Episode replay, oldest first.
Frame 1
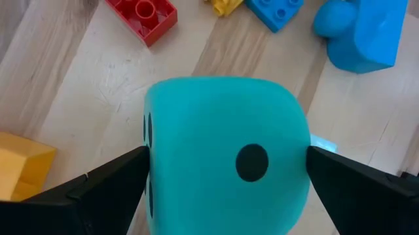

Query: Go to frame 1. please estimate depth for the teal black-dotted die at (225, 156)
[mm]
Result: around 90 mm
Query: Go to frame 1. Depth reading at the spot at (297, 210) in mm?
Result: around 99 mm
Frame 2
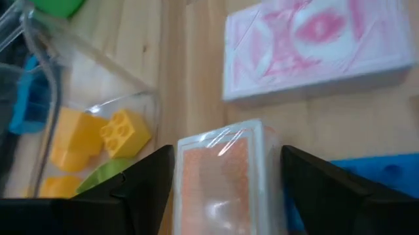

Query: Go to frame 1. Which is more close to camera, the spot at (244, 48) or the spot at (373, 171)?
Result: the spot at (373, 171)
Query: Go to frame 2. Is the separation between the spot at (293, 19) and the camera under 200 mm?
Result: yes
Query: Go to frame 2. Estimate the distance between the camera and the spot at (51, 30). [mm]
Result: around 430 mm
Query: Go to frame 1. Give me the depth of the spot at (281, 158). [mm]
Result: around 98 mm
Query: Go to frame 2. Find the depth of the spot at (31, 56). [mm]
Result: around 350 mm
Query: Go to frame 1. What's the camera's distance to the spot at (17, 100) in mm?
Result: around 157 mm
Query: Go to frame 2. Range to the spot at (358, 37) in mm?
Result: around 101 mm
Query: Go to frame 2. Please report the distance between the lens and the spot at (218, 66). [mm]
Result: around 167 mm
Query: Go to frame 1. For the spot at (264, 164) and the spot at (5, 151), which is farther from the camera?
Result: the spot at (5, 151)
